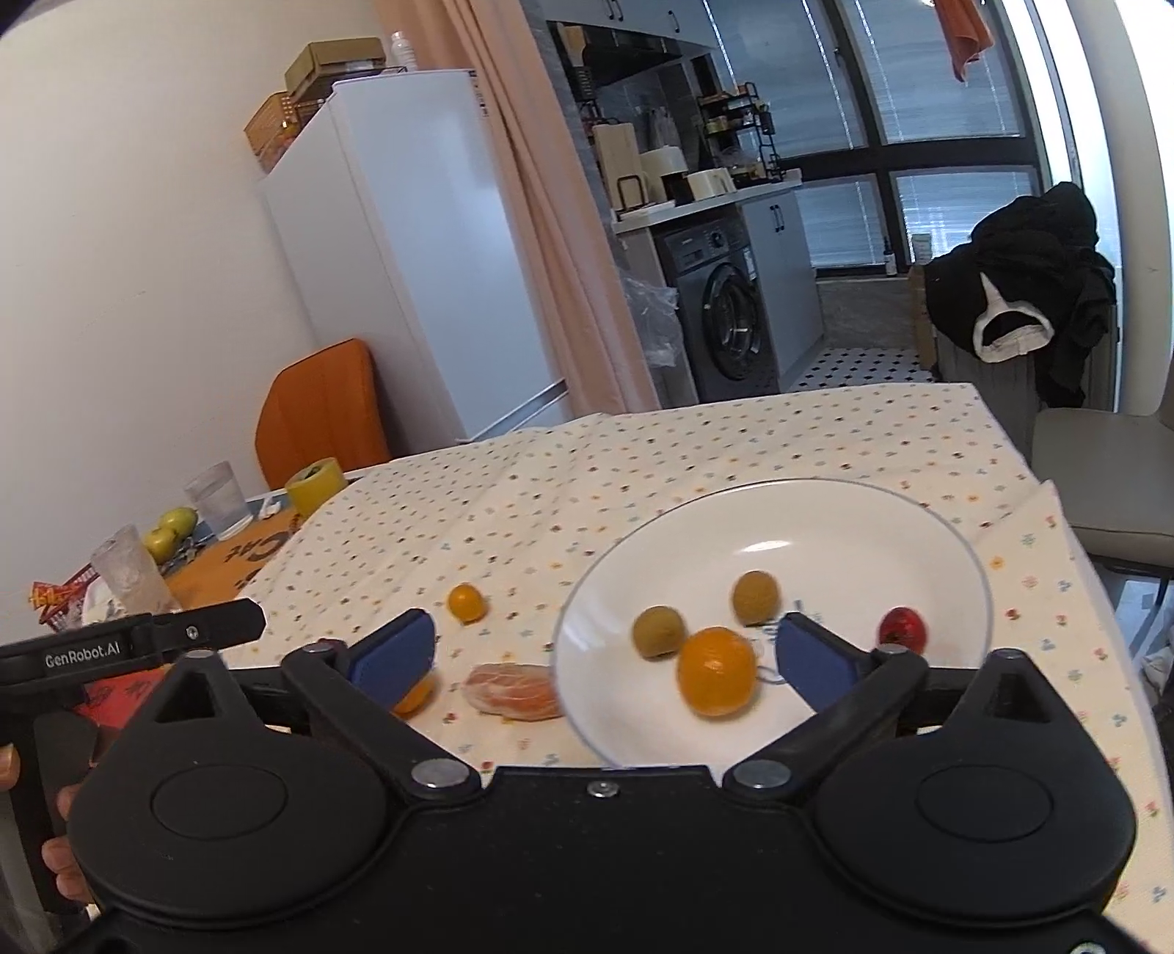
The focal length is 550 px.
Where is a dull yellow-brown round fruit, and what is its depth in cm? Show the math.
Position in the image: (756, 597)
Endpoints: (732, 605), (779, 590)
Span in the image = sqrt((779 - 732)^2 + (605 - 590)^2) = 49 px
True span ≈ 2.5 cm
Distance from the camera = focal length * true span / span in the image = 550 * 2.5 / 49 = 28.1 cm
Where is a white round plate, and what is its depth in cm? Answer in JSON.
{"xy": [850, 551], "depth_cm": 27.8}
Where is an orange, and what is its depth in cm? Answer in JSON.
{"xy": [715, 664], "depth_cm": 21.9}
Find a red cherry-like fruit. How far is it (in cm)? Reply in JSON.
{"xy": [902, 627], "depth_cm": 21.0}
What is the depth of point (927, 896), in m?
0.032
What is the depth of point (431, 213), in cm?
101.7
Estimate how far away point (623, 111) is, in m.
2.173
